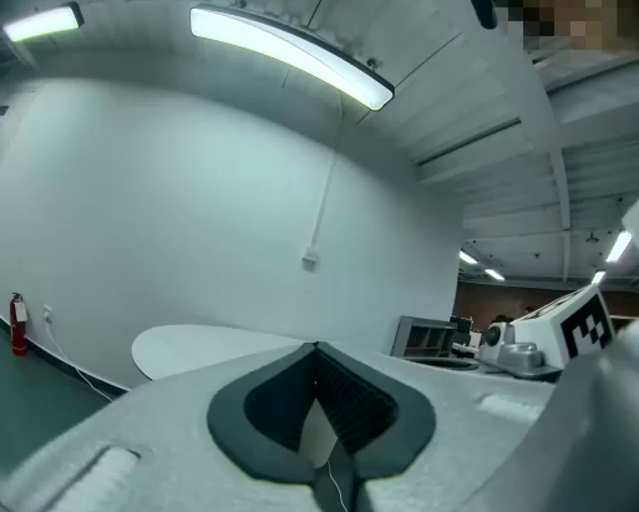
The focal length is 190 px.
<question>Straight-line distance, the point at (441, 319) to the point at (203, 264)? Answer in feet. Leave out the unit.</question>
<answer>7.6</answer>
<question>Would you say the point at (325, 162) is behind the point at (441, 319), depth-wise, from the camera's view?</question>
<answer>nope</answer>
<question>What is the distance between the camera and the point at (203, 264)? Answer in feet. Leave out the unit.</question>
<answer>3.3</answer>
